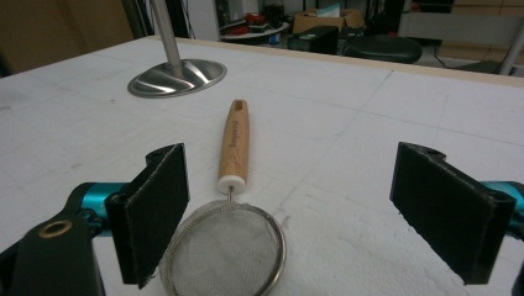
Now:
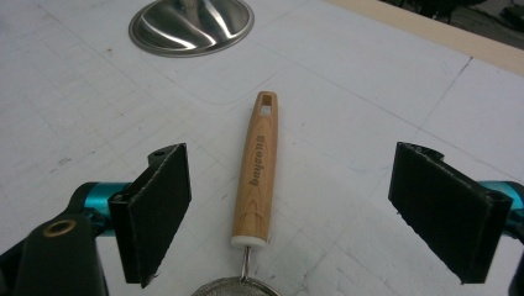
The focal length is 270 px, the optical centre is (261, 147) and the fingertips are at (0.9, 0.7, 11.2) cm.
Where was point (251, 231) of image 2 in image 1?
[232, 172]
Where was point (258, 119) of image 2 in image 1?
[233, 113]
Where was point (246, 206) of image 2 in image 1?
[227, 159]
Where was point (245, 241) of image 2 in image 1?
[228, 178]
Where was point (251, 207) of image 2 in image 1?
[231, 159]
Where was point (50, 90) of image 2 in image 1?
[63, 128]
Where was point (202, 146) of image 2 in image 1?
[190, 142]
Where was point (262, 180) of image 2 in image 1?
[238, 144]
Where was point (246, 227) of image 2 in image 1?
[228, 170]
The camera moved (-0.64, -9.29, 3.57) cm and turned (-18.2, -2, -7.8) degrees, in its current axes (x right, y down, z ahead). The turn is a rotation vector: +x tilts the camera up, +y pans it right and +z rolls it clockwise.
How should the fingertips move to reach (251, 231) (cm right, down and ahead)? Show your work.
In image 1: (232, 172)
Lens distortion: small
Without the rotation = (232, 172) rotated by (18.2, 2, 7.8) degrees = (244, 82)
Disparity in y = 82 - 231 = -149 px
Pixels from centre = 82 - 147 = -65 px
Depth = (focal length * move down - pixels from centre * move ahead) / disparity = (270 * (-9.29) - (-65) * 3.57) / (-149) = (-2508.3 - (-232.05)) / (-149) = -2276.25 / (-149) = 15.3 cm
Right of the camera = (x - centre x) * depth / focal length = (251 - 261) * 15.3 / 270 = -0.6 cm
Down from the camera = (y - centre y) * depth / focal length = (231 - 147) * 15.3 / 270 = 4.8 cm
From the fingertips = (right, down, depth) - fingertips = (-0.6, 4.8, 15.3) - (0.9, 0.7, 11.2) = (-1.5, 4.1, 4.1) cm
Between the fingers? no
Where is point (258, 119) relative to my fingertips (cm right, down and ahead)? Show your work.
In image 1: (233, 113)
Lens distortion: small
Without the rotation = (233, 113) rotated by (18.2, 2, 7.8) degrees = (252, 16)
Disparity in y = 16 - 119 = -103 px
Pixels from centre = 16 - 147 = -131 px
Depth = (focal length * move down - pixels from centre * move ahead) / disparity = (270 * (-9.29) - (-131) * 3.57) / (-103) = (-2508.3 - (-467.67)) / (-103) = -2040.63 / (-103) = 19.8 cm
Right of the camera = (x - centre x) * depth / focal length = (258 - 261) * 19.8 / 270 = -0.2 cm
Down from the camera = (y - centre y) * depth / focal length = (119 - 147) * 19.8 / 270 = -2.1 cm
From the fingertips = (right, down, depth) - fingertips = (-0.2, -2.1, 19.8) - (0.9, 0.7, 11.2) = (-1.1, -2.8, 8.6) cm
Between the fingers? no
